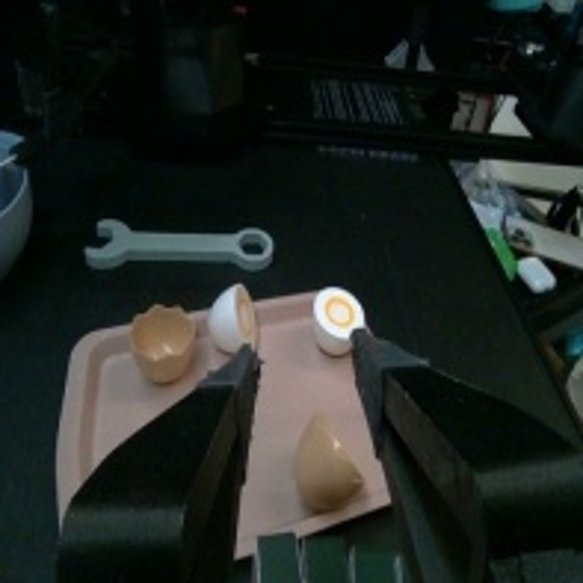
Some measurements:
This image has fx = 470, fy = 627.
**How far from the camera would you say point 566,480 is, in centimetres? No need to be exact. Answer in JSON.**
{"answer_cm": 7}

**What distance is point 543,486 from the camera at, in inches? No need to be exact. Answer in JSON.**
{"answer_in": 3}

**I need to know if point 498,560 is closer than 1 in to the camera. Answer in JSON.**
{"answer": false}

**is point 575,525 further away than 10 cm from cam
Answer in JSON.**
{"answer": false}

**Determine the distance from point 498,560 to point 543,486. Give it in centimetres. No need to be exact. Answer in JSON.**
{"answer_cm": 1}

